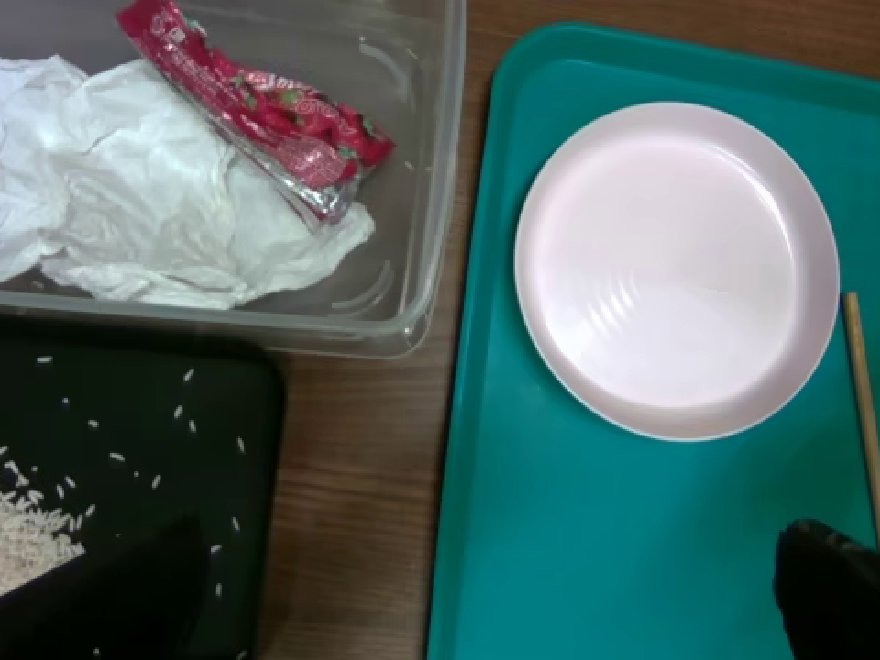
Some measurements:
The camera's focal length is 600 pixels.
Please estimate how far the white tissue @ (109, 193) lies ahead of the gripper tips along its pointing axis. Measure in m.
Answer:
0.207 metres
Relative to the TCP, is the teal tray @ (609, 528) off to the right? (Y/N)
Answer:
Y
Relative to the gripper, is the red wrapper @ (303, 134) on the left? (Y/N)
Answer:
Y
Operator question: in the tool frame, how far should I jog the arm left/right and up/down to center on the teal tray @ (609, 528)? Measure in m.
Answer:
right by 0.064 metres, down by 0.168 metres
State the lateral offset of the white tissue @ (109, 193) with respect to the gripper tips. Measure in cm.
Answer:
left by 18.1 centimetres
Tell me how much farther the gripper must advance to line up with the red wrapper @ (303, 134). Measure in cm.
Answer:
22.8 centimetres
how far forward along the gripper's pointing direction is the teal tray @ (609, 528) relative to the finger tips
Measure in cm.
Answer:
17.5 centimetres
